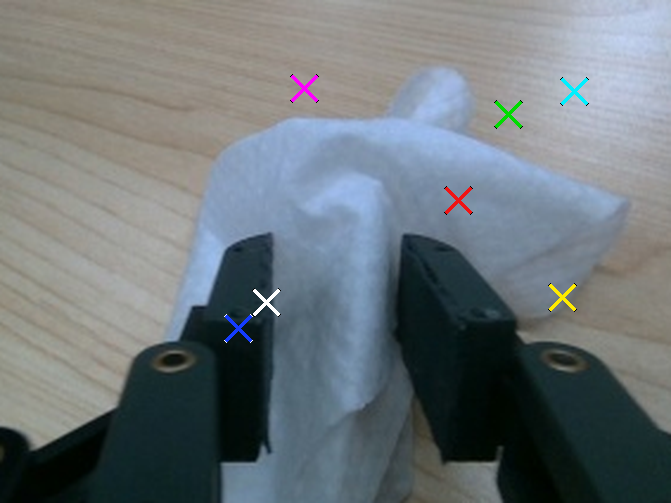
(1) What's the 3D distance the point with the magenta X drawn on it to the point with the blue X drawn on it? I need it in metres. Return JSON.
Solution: {"value_m": 0.113}
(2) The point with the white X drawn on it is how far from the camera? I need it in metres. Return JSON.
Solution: {"value_m": 0.075}
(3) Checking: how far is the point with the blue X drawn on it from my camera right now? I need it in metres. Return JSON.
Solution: {"value_m": 0.068}
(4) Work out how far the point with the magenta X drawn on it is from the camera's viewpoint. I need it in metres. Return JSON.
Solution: {"value_m": 0.163}
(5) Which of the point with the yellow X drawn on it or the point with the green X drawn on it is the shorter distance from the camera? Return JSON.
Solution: {"value": "point with the yellow X drawn on it"}
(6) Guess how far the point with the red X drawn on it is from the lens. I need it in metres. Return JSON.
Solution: {"value_m": 0.102}
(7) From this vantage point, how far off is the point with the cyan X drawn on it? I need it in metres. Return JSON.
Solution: {"value_m": 0.156}
